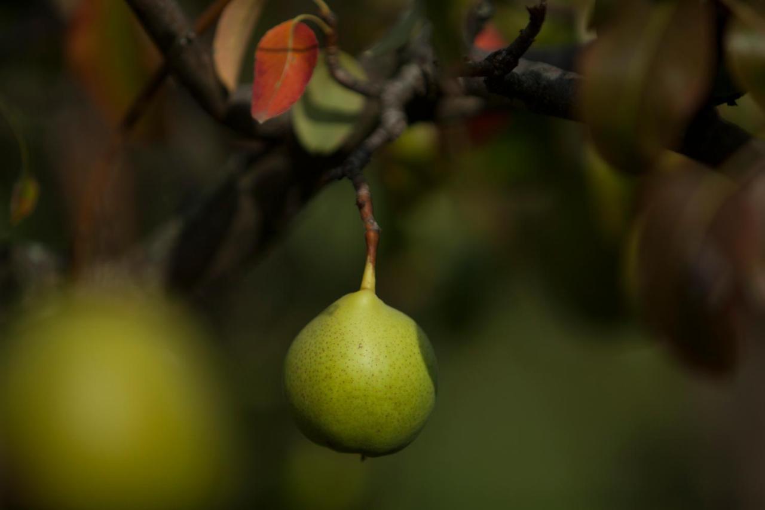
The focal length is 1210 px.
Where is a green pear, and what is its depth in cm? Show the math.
Position in the image: (361, 375)
Opposite edges: (363, 455), (367, 266)
Apparent span = √((367 − 363)² + (455 − 266)²) = 189 px
Real span ≈ 6.5 cm
Depth = focal length × real span ÷ apparent span = 1210 × 6.5 ÷ 189 = 41.6 cm
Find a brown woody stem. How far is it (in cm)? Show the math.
Position in the image: (369, 228)
Opposite edges: (360, 171), (373, 290)
Apparent span = √((373 − 360)² + (290 − 171)²) = 120 px
Real span ≈ 4.2 cm
Depth = focal length × real span ÷ apparent span = 1210 × 4.2 ÷ 120 = 42.4 cm
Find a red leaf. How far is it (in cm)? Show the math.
Position in the image: (282, 68)
Opposite edges: (261, 122), (300, 23)
Apparent span = √((300 − 261)² + (122 − 23)²) = 106 px
Real span ≈ 4.0 cm
Depth = focal length × real span ÷ apparent span = 1210 × 4.0 ÷ 106 = 45.7 cm
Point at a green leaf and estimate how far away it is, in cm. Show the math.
Position in the image: (328, 109)
Opposite edges: (311, 152), (348, 54)
Apparent span = √((348 − 311)² + (152 − 54)²) = 105 px
Real span ≈ 4.7 cm
Depth = focal length × real span ÷ apparent span = 1210 × 4.7 ÷ 105 = 54.2 cm
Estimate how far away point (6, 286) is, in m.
0.64
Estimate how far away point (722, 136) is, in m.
0.42
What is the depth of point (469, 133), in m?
0.68
